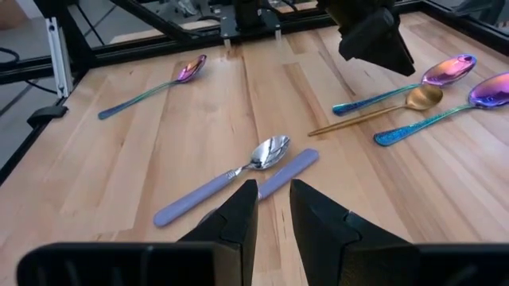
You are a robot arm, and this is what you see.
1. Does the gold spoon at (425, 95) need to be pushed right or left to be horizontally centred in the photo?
left
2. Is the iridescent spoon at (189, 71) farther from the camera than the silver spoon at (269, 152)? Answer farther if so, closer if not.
farther
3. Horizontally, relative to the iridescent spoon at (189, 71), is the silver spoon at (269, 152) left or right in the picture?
right
